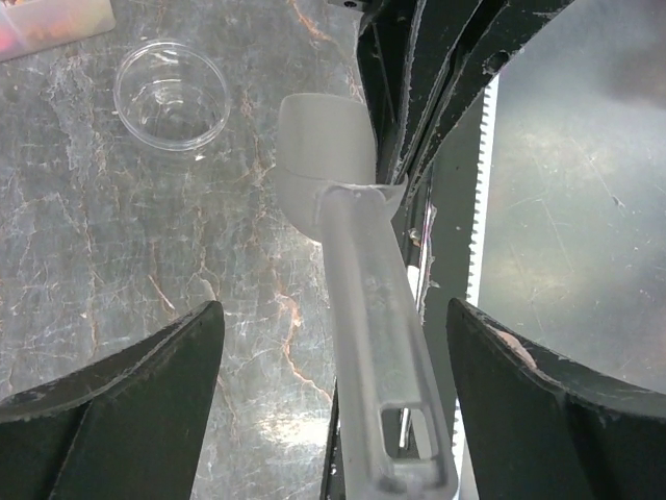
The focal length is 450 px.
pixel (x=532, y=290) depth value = 46.9 cm.
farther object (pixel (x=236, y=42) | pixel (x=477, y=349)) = Pixel (x=236, y=42).
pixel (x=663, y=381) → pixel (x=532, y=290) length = 20.2 cm.
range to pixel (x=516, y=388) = 8.8 cm.
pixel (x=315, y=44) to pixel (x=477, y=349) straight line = 40.0 cm.
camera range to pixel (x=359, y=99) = 44.3 cm.
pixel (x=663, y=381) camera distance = 50.3 cm.
